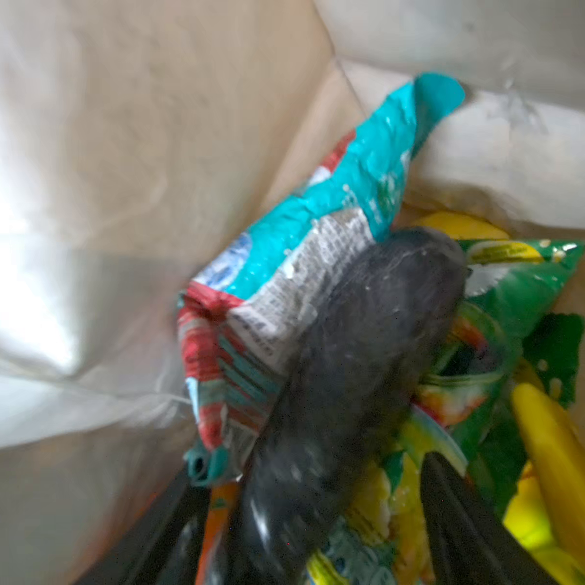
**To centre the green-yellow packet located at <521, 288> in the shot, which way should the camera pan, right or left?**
right

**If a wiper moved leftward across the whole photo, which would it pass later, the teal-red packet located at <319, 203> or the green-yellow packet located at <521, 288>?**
the teal-red packet

